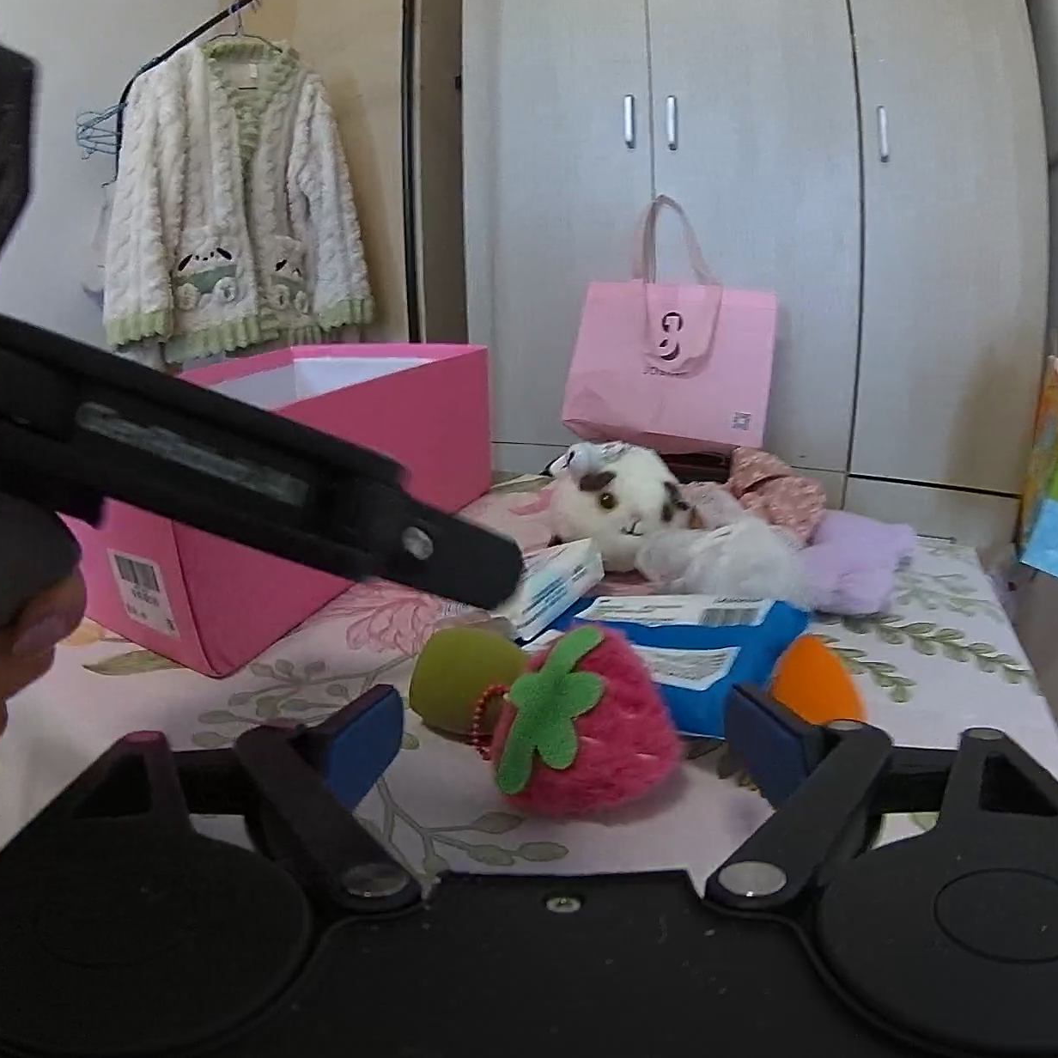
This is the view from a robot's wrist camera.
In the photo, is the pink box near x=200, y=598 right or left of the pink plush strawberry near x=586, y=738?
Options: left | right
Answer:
left
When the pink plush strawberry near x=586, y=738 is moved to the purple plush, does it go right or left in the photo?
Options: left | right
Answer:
right
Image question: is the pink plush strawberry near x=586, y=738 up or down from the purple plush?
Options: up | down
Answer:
down
